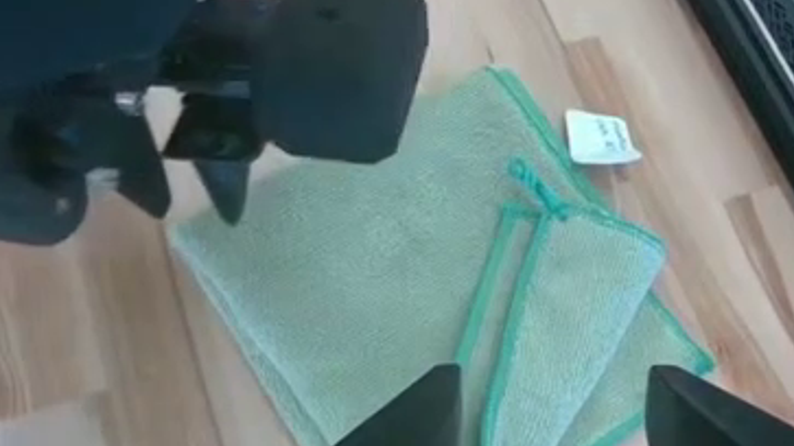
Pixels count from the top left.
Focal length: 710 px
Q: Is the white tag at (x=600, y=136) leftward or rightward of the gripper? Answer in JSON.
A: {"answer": "right"}
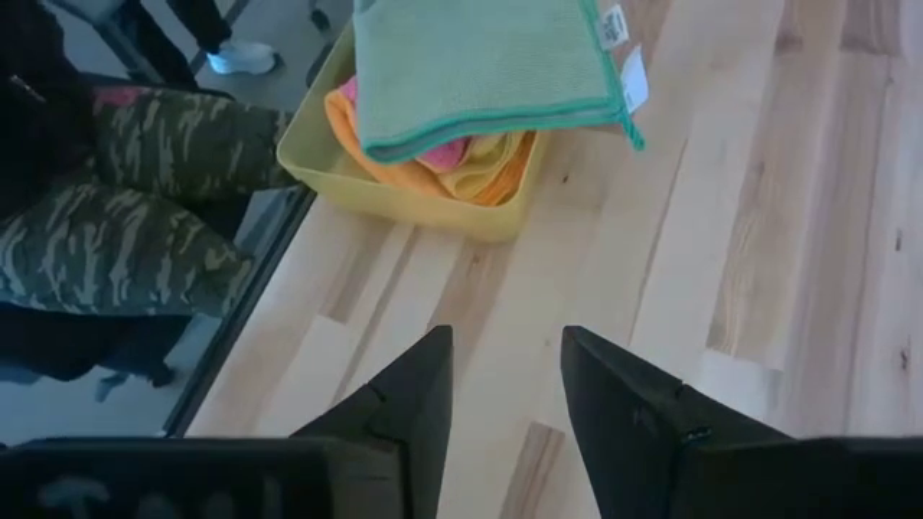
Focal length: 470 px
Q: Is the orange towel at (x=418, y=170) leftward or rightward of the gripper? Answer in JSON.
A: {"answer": "left"}
